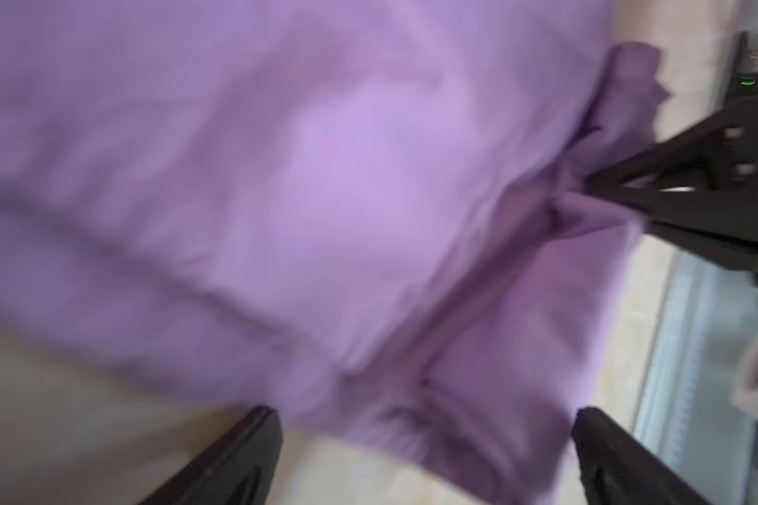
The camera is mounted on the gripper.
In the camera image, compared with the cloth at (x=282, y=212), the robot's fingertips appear lower.
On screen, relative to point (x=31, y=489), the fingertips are higher.
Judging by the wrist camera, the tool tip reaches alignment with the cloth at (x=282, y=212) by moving up.
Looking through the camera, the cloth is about 79 mm away.
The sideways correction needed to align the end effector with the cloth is 35 mm left.
